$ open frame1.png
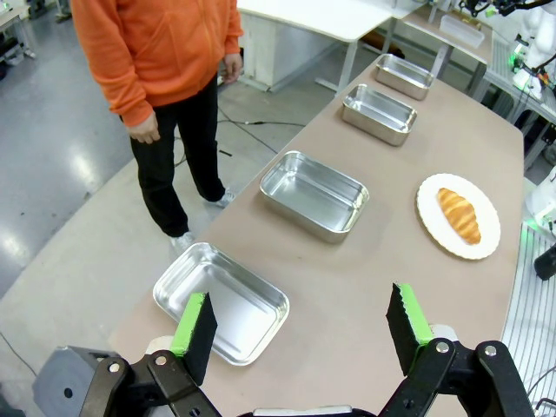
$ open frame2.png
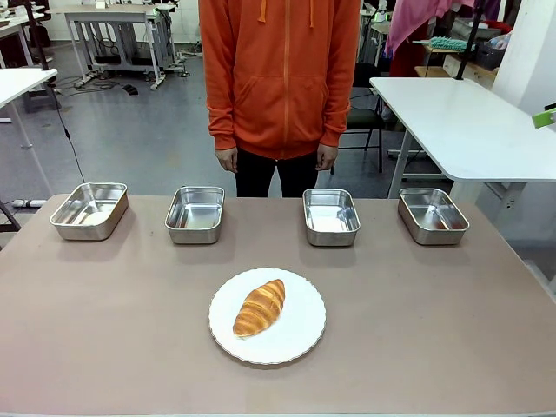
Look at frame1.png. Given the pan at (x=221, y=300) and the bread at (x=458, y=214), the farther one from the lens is the bread.
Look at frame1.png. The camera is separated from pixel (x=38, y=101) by 211.5 cm.
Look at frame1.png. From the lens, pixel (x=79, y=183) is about 167.6 cm away.
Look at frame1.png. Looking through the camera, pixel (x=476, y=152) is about 75.2 cm away.
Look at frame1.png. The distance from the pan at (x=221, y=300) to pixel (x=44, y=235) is 159.3 cm.
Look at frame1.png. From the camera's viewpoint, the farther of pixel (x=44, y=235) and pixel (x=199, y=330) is pixel (x=44, y=235).
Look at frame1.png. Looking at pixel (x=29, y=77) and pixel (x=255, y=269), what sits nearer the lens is pixel (x=255, y=269).
